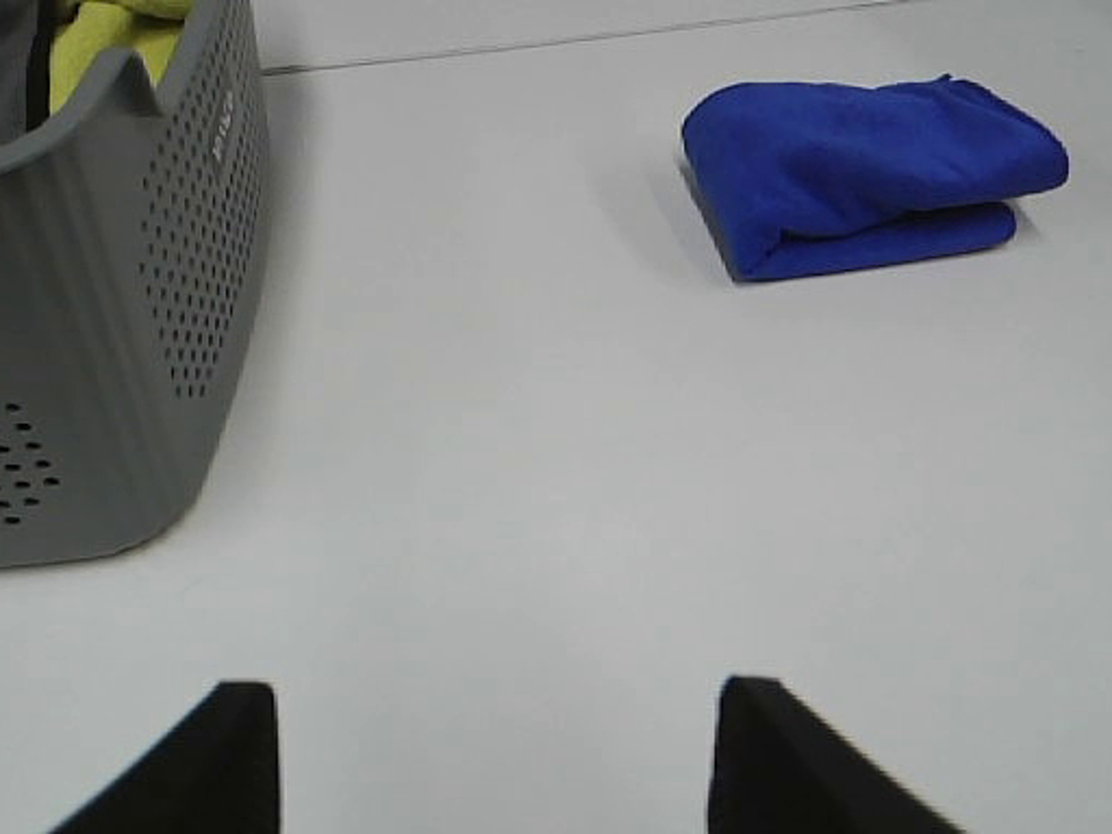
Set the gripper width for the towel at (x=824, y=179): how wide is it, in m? 0.093 m
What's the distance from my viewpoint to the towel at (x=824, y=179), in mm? 539 mm
